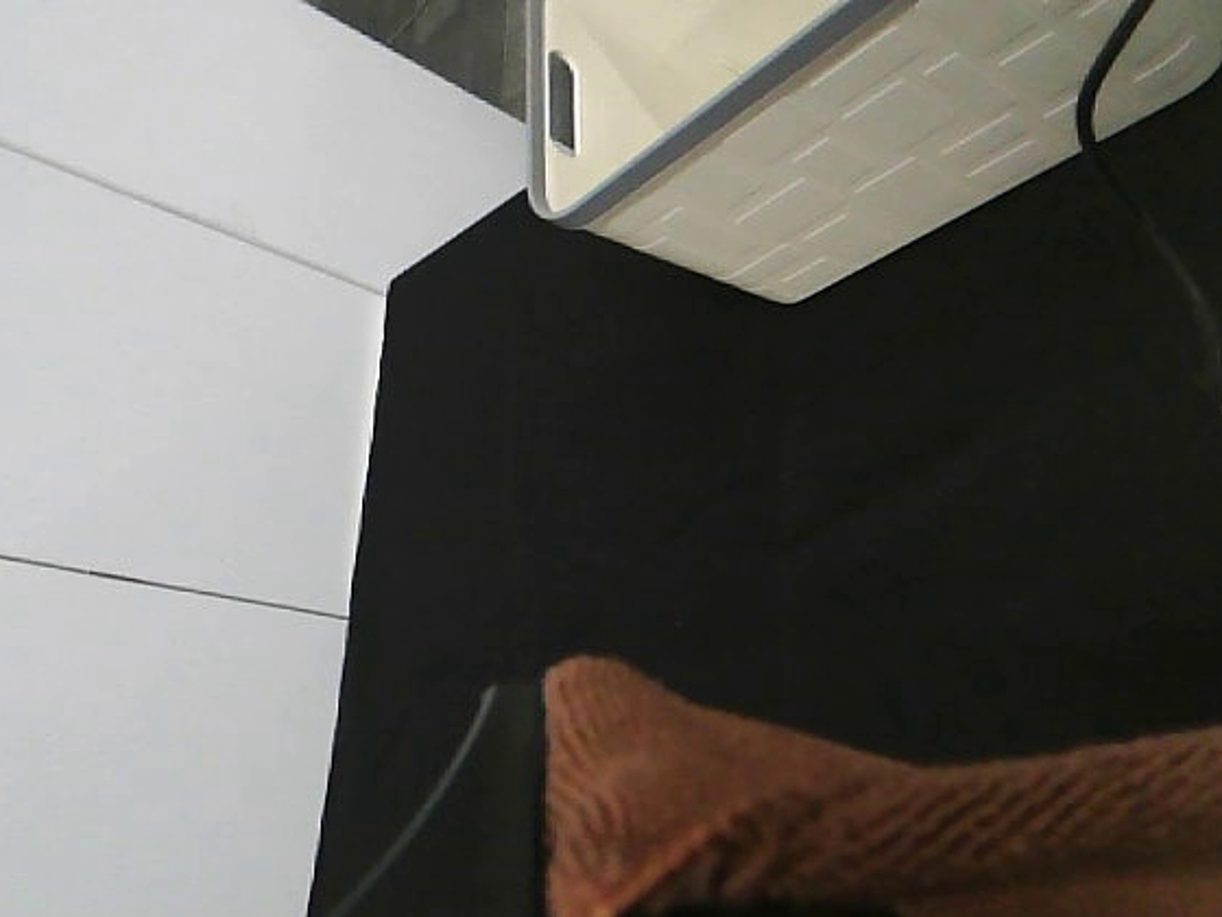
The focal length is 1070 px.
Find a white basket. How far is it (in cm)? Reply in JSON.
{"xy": [882, 134], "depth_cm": 58.2}
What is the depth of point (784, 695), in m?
0.683
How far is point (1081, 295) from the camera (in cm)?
59.0
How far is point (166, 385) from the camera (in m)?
1.017
